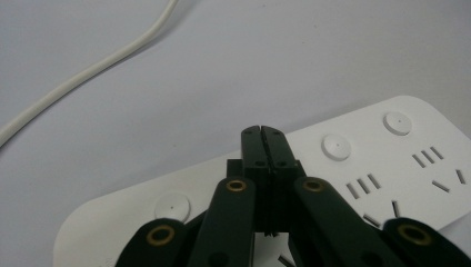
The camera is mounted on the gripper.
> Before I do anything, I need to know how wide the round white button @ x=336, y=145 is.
about 1.4 cm
